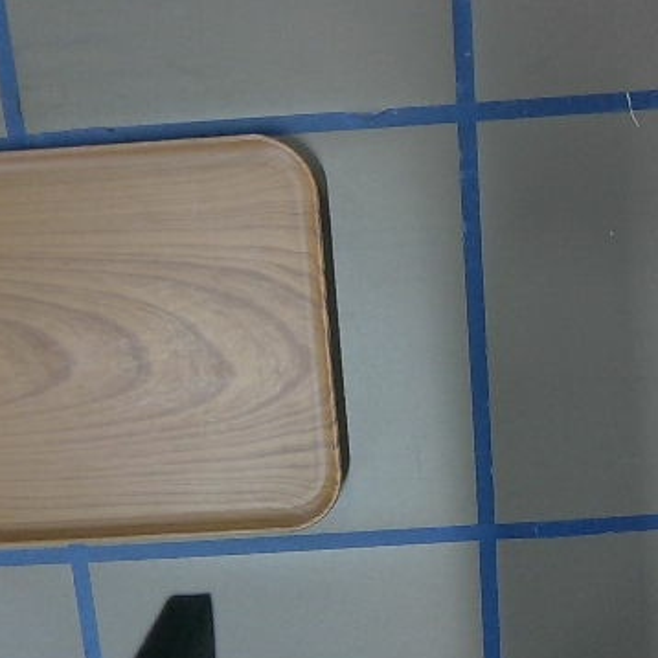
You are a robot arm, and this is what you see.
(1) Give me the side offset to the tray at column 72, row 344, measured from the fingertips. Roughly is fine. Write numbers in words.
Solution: left twenty centimetres
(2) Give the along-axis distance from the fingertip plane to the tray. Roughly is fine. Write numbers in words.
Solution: thirty-two centimetres
